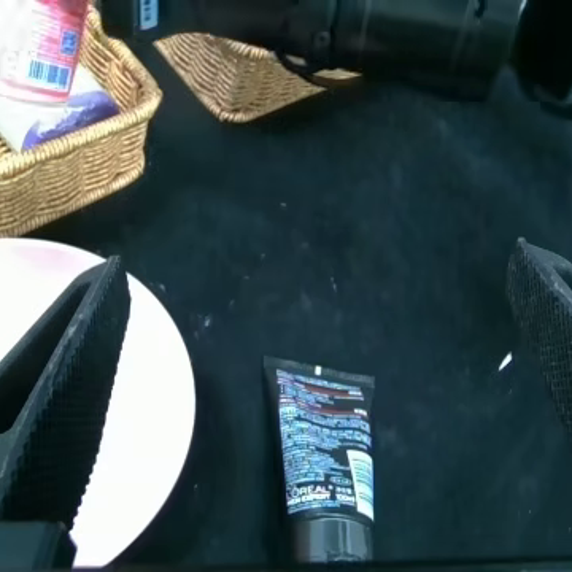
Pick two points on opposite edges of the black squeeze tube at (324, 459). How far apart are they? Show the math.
Real size ~ 5.1 cm
Opposite edges: (282, 459), (371, 459)
Size in the image = 371 - 282 = 89 px
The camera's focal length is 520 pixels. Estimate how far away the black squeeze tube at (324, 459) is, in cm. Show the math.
Distance from the camera = focal length * real size / size in the image = 520 * 5.1 / 89 = 29.8 cm
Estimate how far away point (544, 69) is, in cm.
17.5
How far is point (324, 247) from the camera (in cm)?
38.1
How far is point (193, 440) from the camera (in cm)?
28.3
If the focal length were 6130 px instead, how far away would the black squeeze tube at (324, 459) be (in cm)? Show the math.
Distance from the camera = focal length * real size / size in the image = 6130 * 5.1 / 89 = 351.3 cm
